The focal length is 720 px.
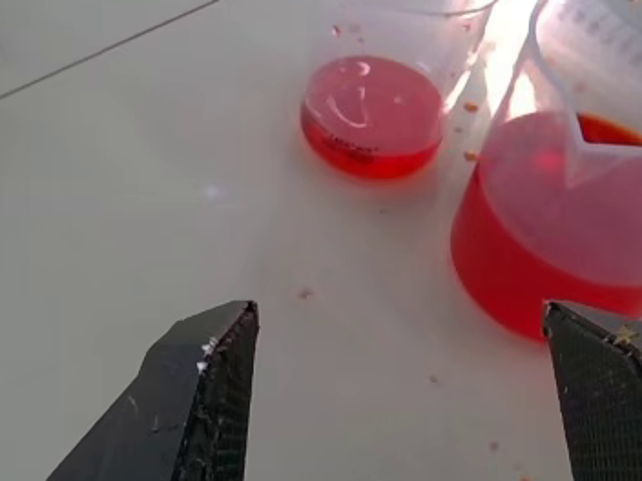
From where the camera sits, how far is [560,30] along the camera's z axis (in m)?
0.264

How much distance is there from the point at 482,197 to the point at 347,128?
0.231ft

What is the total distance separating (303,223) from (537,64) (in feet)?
0.376

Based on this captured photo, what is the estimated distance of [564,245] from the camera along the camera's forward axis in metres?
0.235

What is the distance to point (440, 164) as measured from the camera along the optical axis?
329 millimetres

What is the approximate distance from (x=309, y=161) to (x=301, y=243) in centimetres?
4.6

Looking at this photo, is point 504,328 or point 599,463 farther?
point 504,328

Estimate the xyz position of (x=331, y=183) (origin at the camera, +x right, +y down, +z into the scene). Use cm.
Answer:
(0.4, -2.5, 31.5)

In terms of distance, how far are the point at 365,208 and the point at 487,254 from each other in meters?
0.064

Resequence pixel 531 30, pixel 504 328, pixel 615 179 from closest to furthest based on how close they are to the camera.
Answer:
pixel 615 179
pixel 531 30
pixel 504 328

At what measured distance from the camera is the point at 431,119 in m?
0.300

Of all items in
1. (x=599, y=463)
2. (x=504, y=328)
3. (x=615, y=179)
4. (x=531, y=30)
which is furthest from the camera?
(x=504, y=328)

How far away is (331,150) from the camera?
12.38 inches

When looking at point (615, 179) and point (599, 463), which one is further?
point (615, 179)

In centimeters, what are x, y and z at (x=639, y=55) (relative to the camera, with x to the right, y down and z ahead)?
(12.0, -7.0, 27.0)

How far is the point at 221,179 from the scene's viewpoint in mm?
309

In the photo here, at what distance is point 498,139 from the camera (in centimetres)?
25.3

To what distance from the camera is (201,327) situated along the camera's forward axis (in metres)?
0.085

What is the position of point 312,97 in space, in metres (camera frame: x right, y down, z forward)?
(-0.003, -0.061, 0.312)

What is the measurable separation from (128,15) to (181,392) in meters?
0.331

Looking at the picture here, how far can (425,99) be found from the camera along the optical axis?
11.35 inches
